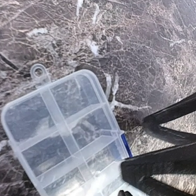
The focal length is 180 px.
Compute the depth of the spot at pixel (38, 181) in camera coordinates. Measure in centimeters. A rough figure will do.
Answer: 11 cm from the camera.
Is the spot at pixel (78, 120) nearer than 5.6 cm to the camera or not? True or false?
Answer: False
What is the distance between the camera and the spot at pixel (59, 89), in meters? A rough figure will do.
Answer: Somewhere near 0.12 m.
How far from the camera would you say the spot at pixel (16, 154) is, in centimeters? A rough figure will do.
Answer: The camera is 10 cm from the spot at pixel (16, 154).
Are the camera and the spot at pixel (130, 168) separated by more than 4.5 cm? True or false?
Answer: True
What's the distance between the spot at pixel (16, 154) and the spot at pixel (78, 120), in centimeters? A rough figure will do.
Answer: Roughly 5 cm in a straight line.
